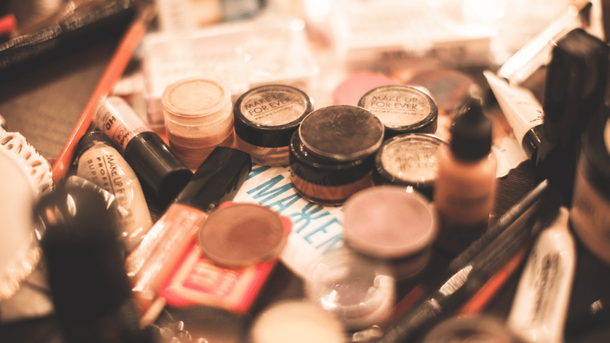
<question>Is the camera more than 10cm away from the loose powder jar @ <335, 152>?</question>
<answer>yes</answer>
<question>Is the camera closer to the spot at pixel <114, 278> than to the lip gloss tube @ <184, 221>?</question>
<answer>yes</answer>
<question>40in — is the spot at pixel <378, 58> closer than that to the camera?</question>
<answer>yes</answer>
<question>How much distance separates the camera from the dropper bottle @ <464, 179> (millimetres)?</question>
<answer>277</answer>
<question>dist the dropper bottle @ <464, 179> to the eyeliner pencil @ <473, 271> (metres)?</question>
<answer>0.035</answer>
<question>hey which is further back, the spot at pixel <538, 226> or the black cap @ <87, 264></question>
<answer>spot at pixel <538, 226></answer>
